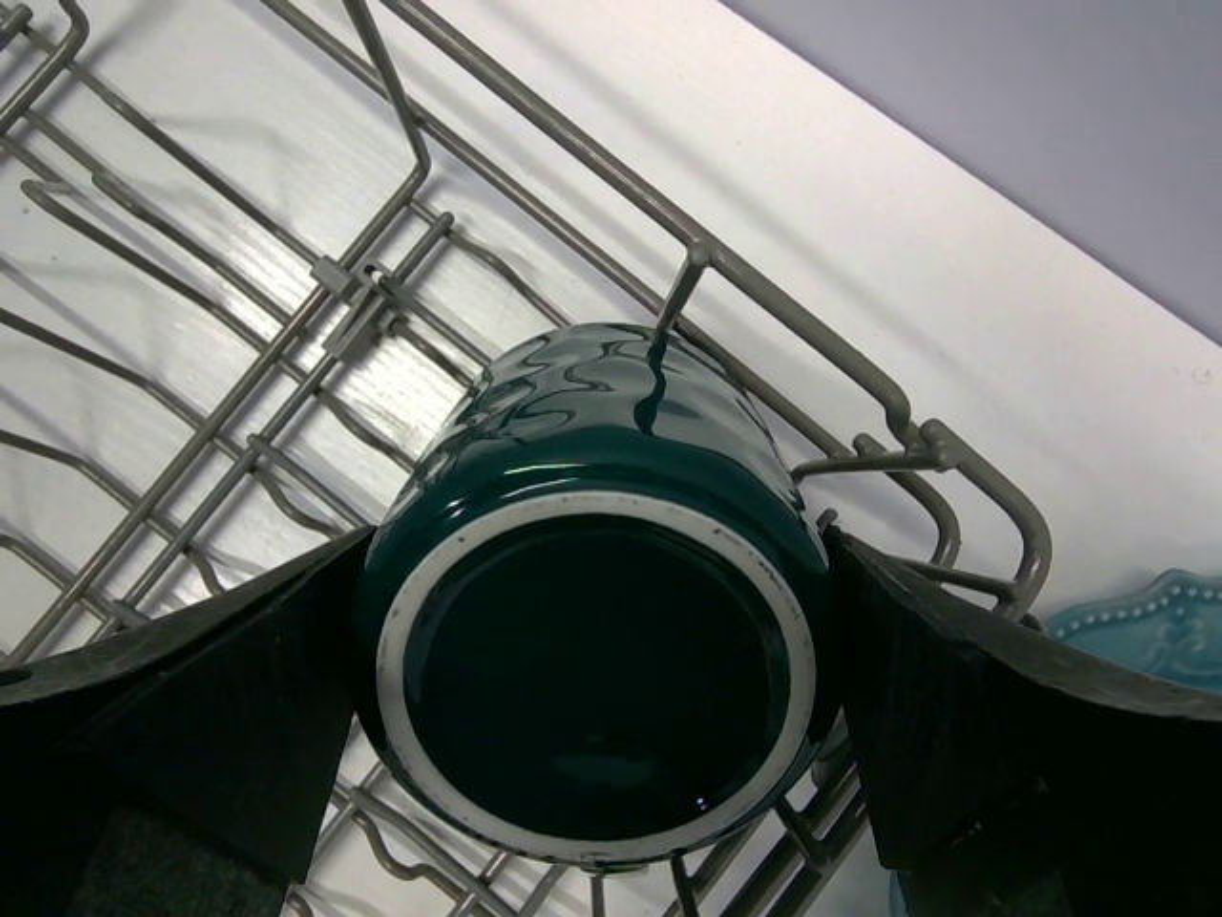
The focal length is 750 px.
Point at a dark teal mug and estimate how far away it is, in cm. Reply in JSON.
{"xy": [592, 621], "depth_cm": 10.9}
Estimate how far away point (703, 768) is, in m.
0.114
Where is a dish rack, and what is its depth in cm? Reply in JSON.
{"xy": [367, 310], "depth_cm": 21.6}
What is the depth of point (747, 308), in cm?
22.6
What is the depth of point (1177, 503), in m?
0.233
